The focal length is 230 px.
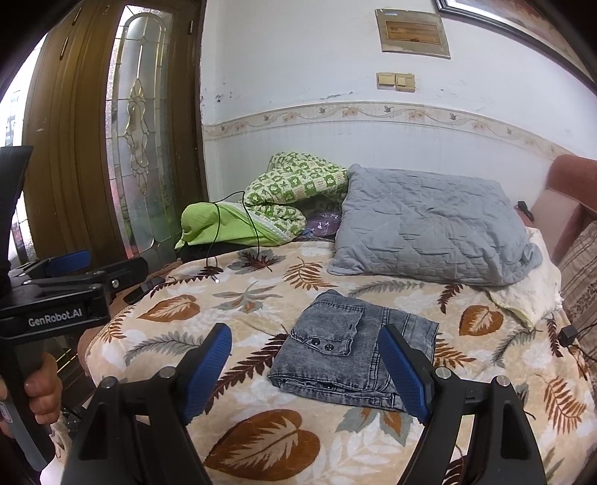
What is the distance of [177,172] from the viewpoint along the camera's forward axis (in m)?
1.021

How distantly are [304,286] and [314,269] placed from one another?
0.094 meters

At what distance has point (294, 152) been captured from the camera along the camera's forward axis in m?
0.960

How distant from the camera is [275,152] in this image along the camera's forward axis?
1076 mm

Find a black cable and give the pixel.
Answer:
(219, 226)

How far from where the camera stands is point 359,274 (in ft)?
2.112

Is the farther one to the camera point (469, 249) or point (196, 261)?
point (196, 261)

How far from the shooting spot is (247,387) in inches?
12.50

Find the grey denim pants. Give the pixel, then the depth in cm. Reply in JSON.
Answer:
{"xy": [355, 347], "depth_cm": 33.8}

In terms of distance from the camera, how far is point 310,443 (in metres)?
0.235

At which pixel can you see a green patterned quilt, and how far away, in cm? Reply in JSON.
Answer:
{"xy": [299, 194], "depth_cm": 75.8}

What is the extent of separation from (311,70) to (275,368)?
1200 millimetres

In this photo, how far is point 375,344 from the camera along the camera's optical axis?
0.334 metres

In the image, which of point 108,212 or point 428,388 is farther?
point 108,212

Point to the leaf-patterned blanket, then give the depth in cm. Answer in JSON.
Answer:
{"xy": [261, 392], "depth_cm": 31.3}

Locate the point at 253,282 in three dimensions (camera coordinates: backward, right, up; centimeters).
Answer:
(-62.0, -13.7, -5.3)

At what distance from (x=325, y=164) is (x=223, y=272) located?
596 mm

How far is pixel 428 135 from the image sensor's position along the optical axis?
77.4 cm

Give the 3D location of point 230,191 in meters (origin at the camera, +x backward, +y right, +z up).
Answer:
(-1.284, -0.435, 0.428)

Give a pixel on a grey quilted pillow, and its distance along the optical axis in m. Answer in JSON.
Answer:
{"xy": [429, 231], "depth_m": 0.553}

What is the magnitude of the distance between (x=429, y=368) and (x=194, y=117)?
4.721ft
